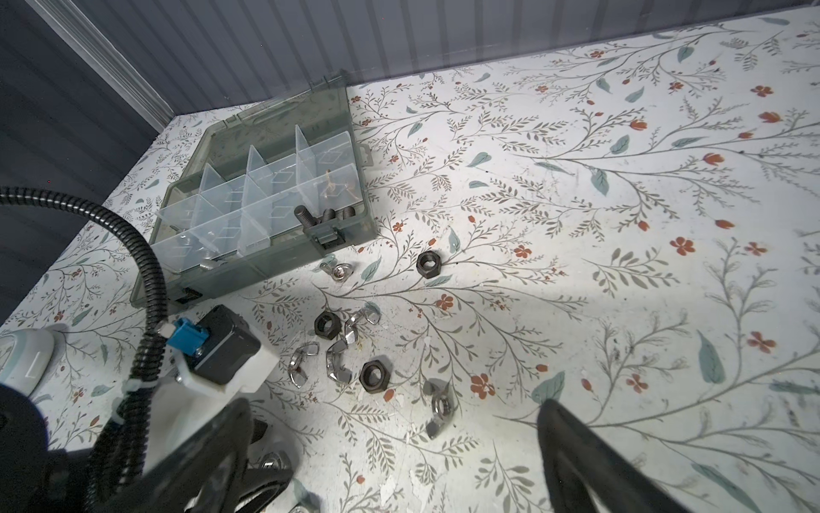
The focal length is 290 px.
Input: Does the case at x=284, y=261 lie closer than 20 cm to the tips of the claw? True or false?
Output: false
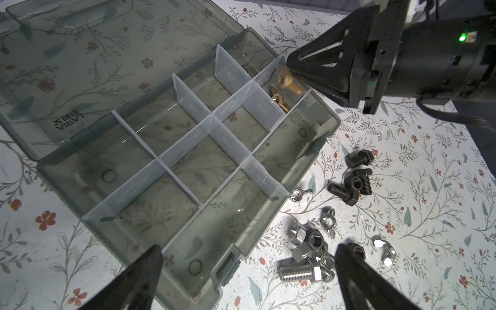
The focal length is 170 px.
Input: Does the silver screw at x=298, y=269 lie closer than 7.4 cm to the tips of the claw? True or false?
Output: false
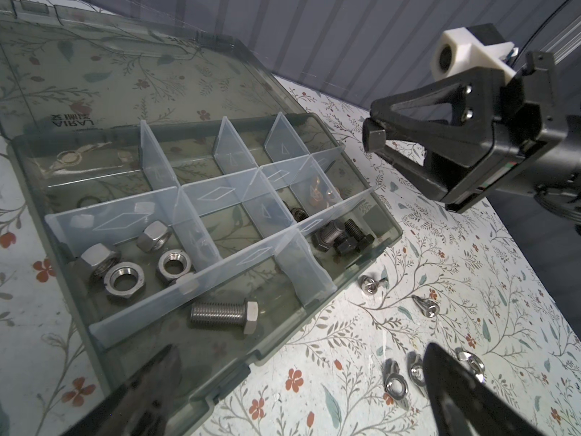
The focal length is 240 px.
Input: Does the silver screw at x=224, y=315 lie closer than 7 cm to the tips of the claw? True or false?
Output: false
